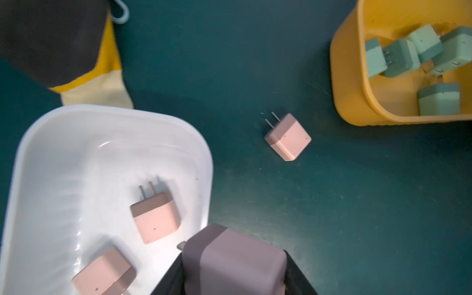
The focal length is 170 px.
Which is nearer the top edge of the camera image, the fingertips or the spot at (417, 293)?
the fingertips

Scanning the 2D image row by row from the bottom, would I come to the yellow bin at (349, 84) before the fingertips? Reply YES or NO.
NO

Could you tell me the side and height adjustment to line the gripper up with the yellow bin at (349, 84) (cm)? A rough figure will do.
right by 14 cm / up by 7 cm

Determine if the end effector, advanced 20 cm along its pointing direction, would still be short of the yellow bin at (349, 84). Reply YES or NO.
NO

